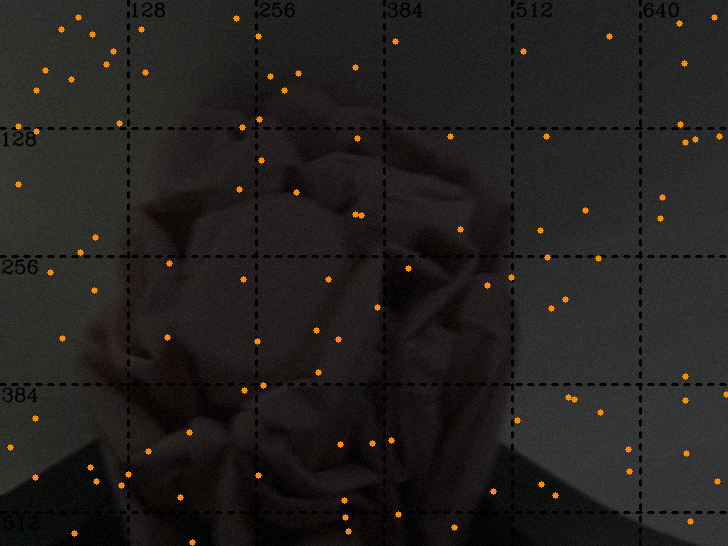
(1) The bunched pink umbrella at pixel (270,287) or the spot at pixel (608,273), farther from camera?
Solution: spot at pixel (608,273)
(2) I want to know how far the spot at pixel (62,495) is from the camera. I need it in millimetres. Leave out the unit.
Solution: 83
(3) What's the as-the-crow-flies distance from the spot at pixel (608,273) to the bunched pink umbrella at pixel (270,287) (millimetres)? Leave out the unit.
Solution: 111
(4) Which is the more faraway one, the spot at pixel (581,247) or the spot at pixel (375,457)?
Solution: spot at pixel (581,247)
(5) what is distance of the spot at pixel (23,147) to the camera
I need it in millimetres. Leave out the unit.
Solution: 123
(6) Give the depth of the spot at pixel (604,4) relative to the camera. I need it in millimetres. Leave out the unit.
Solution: 108
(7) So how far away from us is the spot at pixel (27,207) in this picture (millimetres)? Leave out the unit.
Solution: 137
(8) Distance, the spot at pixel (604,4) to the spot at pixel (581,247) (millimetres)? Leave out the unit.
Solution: 68
